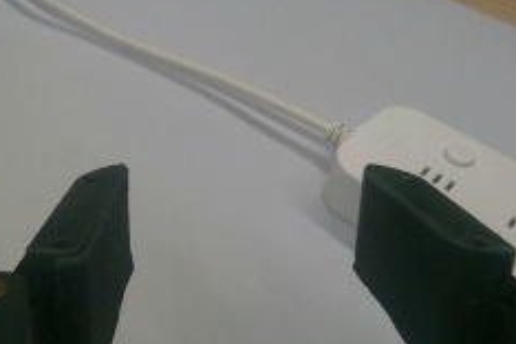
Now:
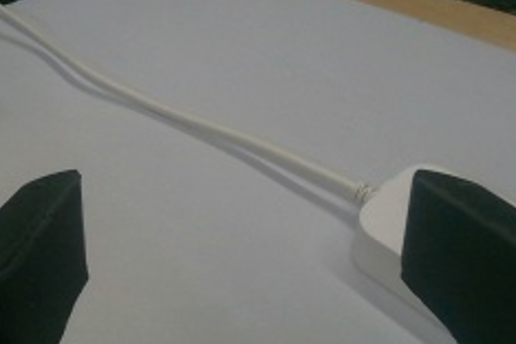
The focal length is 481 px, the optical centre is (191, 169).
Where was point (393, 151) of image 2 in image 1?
[364, 97]
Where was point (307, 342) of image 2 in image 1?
[279, 282]
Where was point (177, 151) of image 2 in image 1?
[140, 86]
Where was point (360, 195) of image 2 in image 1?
[334, 136]
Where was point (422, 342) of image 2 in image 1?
hidden
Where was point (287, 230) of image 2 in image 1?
[258, 170]
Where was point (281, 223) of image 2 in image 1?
[251, 164]
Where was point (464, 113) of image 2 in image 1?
[432, 65]
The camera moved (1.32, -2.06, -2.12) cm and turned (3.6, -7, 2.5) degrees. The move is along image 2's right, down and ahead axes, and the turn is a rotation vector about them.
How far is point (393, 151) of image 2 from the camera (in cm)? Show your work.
Match in image 1: (364, 97)
Lens distortion: small
Corrected for the turn = (364, 97) rotated by (-3.6, 7, -2.5) degrees = (429, 116)
Disparity in x = 429 - 393 = 36 px
Pixels from centre = 429 - 191 = 238 px
Depth = (focal length * move right - pixels from centre * move ahead) / disparity = (481 * 1.32 - 238 * (-2.12)) / 36 = (634.92 - (-504.56)) / 36 = 1139.48 / 36 = 31.7 cm
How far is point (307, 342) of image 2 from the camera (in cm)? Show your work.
Match in image 1: (279, 282)
Lens distortion: small
Corrected for the turn = (279, 282) rotated by (-3.6, 7, -2.5) degrees = (349, 313)
Disparity in x = 349 - 307 = 42 px
Pixels from centre = 349 - 191 = 158 px
Depth = (focal length * move right - pixels from centre * move ahead) / disparity = (481 * 1.32 - 158 * (-2.12)) / 42 = (634.92 - (-334.96)) / 42 = 969.88 / 42 = 23.1 cm
